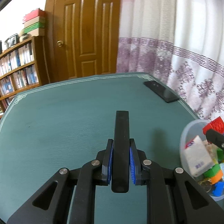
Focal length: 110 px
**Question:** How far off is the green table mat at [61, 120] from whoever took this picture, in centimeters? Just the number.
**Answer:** 27.5

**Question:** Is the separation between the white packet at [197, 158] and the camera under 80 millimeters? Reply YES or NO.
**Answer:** NO

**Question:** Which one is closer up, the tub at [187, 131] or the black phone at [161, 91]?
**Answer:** tub

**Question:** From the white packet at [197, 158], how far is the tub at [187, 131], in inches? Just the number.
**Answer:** 3.2

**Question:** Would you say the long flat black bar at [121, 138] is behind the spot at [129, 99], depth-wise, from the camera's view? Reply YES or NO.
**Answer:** NO

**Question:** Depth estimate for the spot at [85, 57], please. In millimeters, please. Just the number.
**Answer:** 1082

